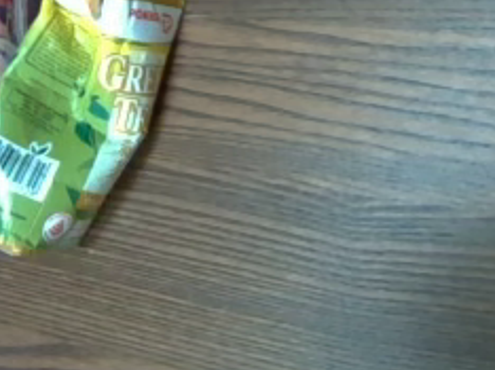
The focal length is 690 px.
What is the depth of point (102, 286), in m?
0.331
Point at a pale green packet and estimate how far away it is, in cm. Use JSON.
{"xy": [68, 113], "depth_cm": 30.1}
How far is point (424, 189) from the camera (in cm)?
28.7
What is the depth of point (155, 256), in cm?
32.3
